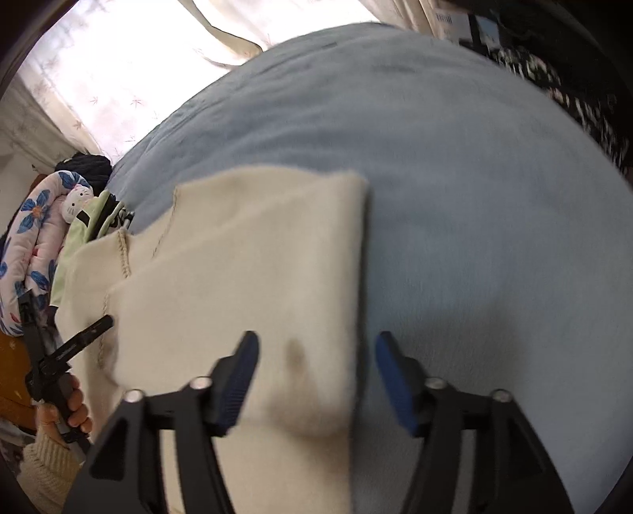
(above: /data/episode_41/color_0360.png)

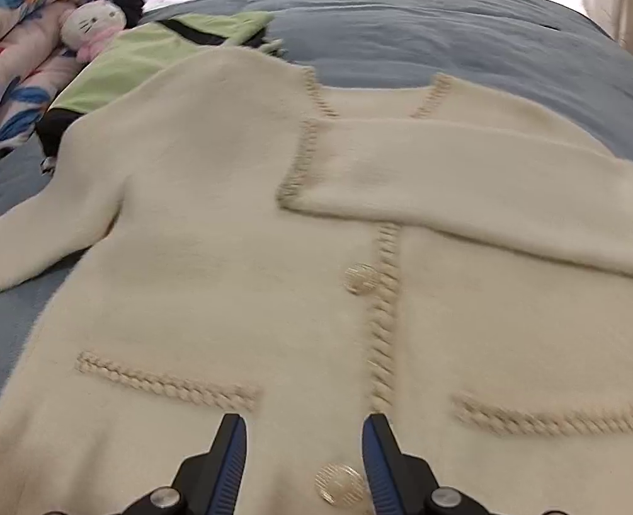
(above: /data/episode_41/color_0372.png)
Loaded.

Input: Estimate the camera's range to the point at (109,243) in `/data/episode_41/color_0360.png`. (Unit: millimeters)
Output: 323 mm
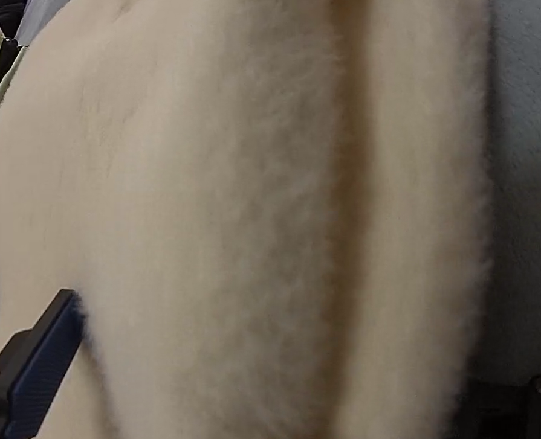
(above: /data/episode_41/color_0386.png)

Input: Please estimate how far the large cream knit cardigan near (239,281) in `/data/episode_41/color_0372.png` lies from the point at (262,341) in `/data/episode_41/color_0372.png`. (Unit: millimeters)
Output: 54 mm
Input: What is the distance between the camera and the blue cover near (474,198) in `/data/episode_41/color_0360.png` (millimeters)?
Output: 154 mm
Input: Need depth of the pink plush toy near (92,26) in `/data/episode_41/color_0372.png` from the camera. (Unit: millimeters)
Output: 701 mm
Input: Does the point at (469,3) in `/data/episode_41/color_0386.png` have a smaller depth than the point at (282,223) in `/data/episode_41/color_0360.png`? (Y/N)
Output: Y
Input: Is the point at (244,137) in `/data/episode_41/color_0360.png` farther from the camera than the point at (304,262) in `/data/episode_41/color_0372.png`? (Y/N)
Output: Y
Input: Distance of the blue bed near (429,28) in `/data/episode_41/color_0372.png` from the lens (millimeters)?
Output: 608 mm
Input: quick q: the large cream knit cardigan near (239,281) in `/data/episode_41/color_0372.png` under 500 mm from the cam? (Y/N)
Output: Y
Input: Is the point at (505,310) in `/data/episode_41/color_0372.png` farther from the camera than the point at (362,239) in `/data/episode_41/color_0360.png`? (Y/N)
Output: Y
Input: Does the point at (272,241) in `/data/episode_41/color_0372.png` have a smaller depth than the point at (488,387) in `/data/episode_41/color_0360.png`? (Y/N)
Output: N
